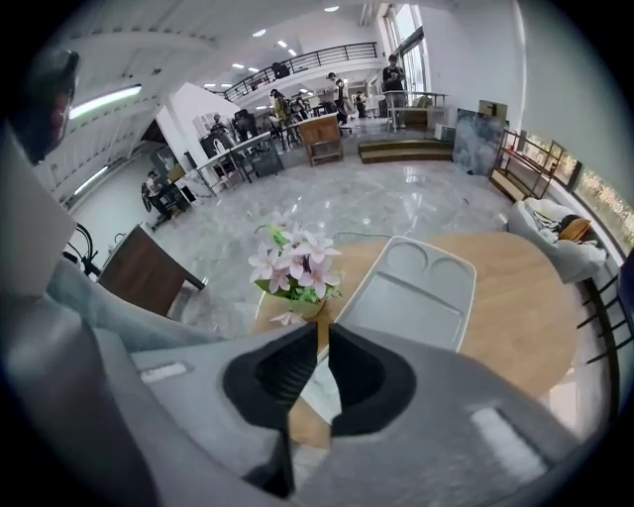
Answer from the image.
The surface at (294, 132) and the surface at (337, 213) are 3.11 meters apart.
Of the surface at (240, 216) and the surface at (443, 271), the more remote from the camera is the surface at (240, 216).
The surface at (240, 216) and the surface at (382, 140) are 2.69 meters apart.
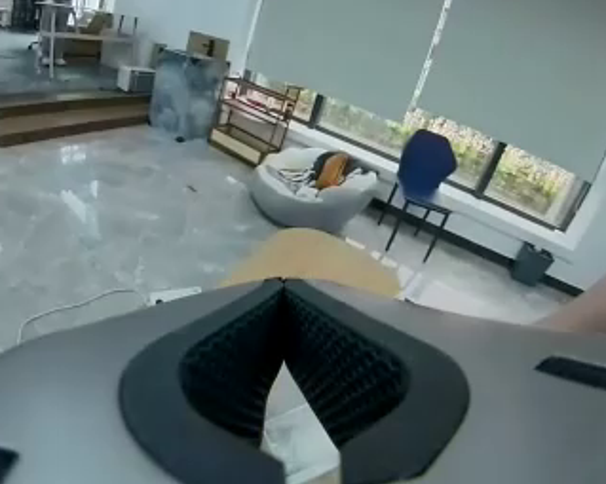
The surface at (114, 46) and the surface at (238, 63) are 1.97 meters apart.
Of the surface at (67, 285) and the surface at (238, 63), the more remote from the camera is the surface at (238, 63).
The surface at (276, 44) and the surface at (67, 285) are 2.65 meters apart.
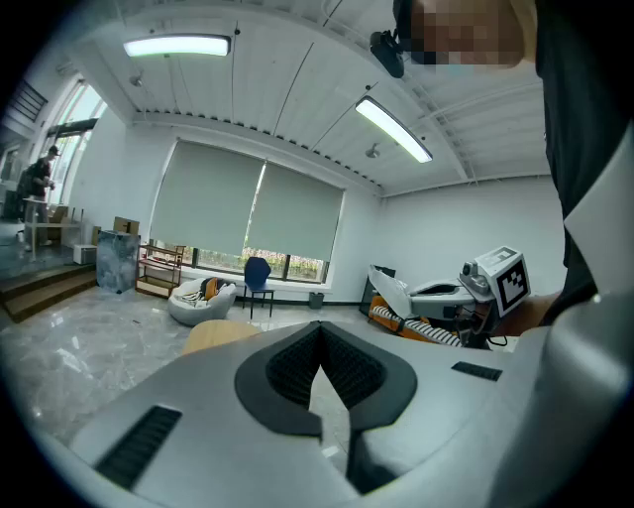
The surface at (244, 127) and the surface at (231, 304) are 2.89 meters apart.
Of the surface at (215, 285) and the surface at (396, 262), the more remote from the camera is the surface at (396, 262).
The surface at (215, 285) and the surface at (202, 199) are 1.49 meters apart.
